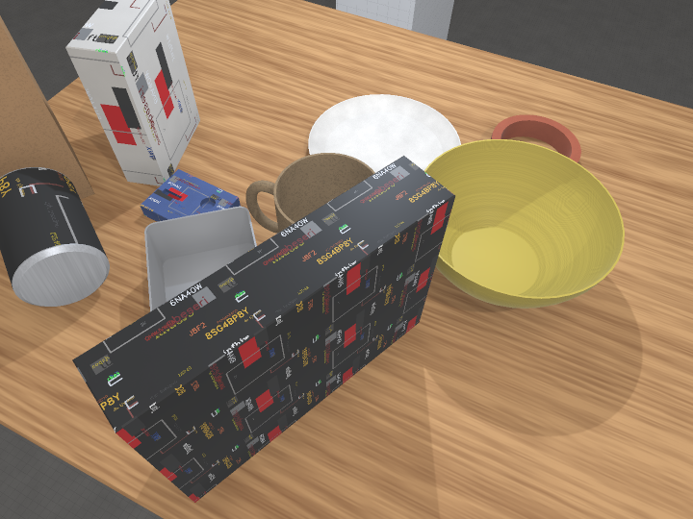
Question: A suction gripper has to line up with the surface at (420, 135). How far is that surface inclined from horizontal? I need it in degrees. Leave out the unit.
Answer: 0

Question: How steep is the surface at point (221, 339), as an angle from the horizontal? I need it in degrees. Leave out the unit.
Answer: 0

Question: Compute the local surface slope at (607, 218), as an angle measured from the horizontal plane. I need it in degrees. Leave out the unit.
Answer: 75

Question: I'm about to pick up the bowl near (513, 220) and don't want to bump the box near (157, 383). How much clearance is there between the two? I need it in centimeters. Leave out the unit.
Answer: 1.6

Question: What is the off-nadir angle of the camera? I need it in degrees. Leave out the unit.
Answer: 35

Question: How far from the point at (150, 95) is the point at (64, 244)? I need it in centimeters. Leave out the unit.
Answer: 16.3

